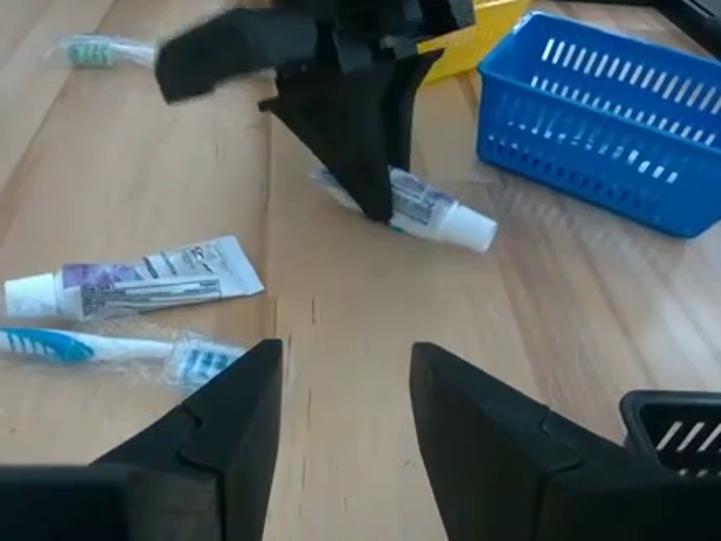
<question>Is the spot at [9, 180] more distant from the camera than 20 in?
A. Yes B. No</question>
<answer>B. No</answer>
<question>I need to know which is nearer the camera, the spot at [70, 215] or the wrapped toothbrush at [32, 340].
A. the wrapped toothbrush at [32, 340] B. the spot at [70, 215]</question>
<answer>A. the wrapped toothbrush at [32, 340]</answer>
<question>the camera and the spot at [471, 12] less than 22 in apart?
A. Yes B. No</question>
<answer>A. Yes</answer>
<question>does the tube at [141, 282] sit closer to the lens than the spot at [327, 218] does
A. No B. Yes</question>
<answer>B. Yes</answer>
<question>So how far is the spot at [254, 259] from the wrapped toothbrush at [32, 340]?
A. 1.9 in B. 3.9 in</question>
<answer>B. 3.9 in</answer>
